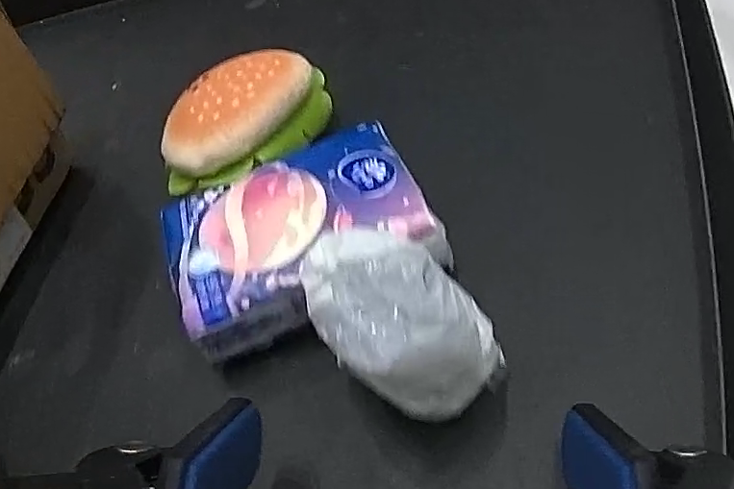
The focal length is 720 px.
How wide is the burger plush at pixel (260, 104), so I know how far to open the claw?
Roughly 58 millimetres

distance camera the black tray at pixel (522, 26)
Roughly 263 millimetres

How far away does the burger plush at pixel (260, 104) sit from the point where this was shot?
Roughly 213 millimetres

